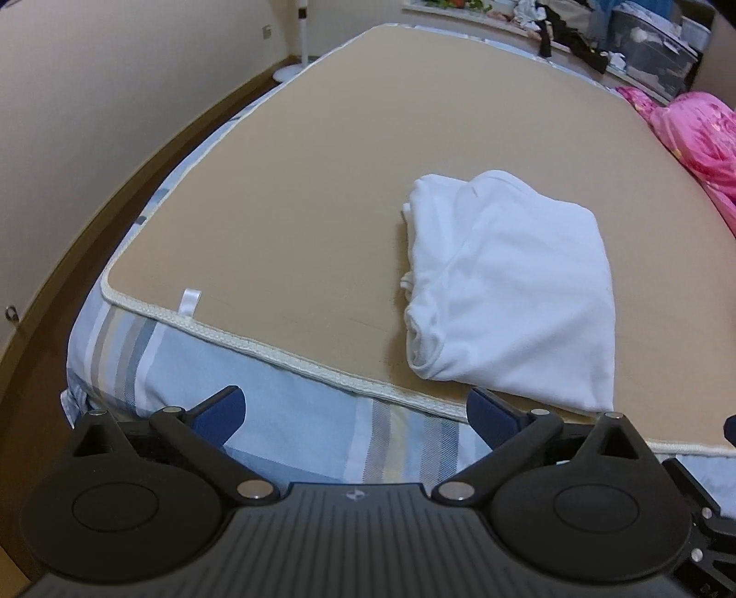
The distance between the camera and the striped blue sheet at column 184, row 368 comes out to 30.3cm.
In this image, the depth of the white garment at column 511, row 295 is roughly 31.5cm.
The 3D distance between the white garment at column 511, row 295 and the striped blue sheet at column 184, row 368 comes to 33.3cm.
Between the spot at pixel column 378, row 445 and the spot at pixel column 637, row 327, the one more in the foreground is the spot at pixel column 378, row 445.
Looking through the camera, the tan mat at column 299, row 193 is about 44.0cm away.
